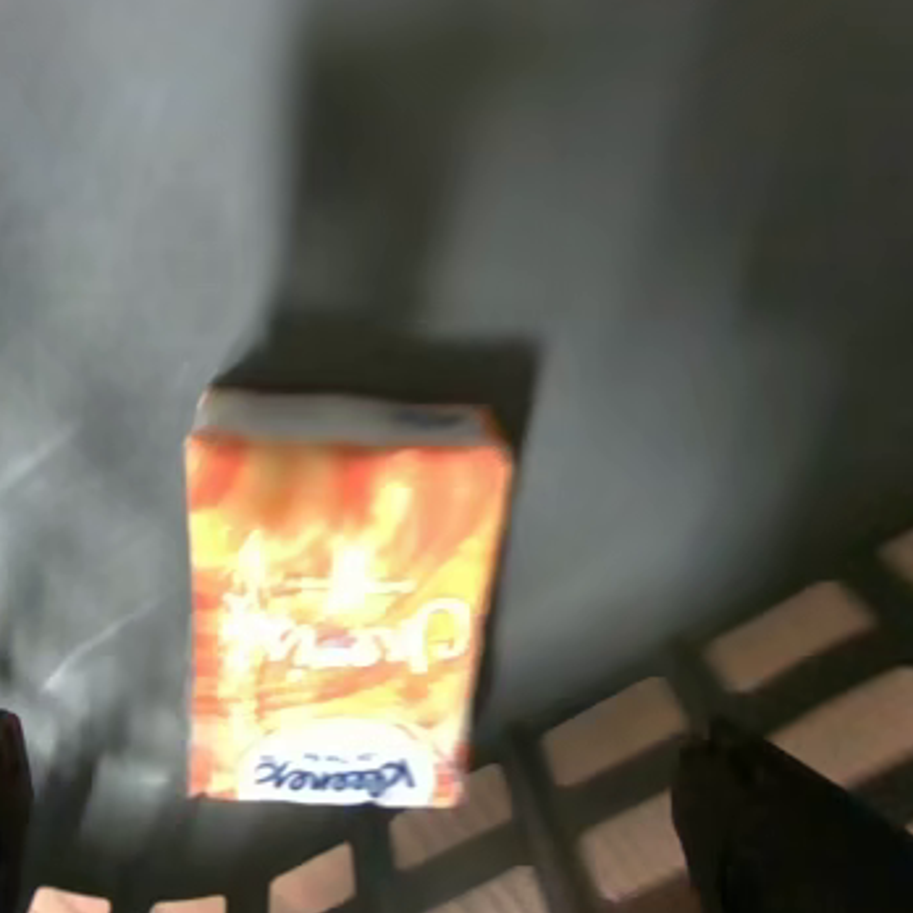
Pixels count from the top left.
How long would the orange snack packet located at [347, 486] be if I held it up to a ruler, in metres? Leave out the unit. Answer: 0.075
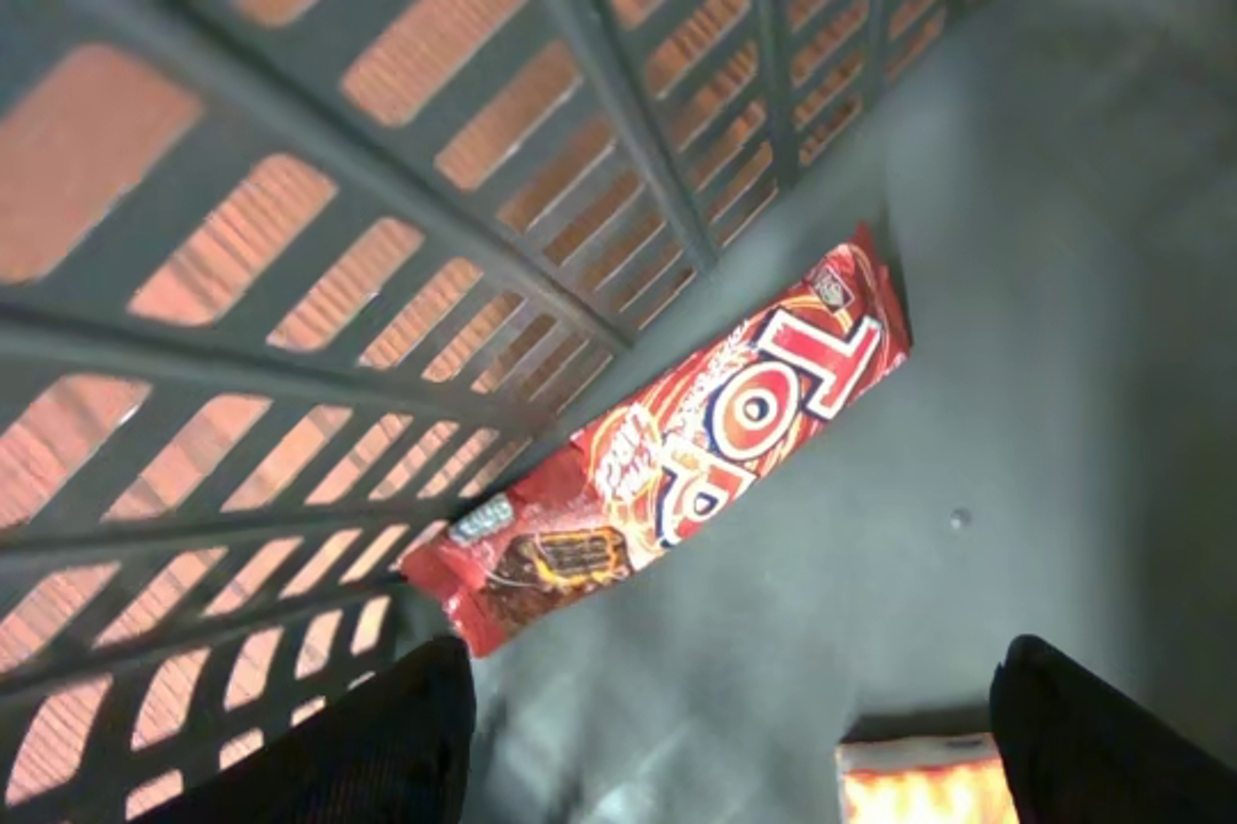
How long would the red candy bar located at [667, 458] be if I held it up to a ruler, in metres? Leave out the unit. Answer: 0.172
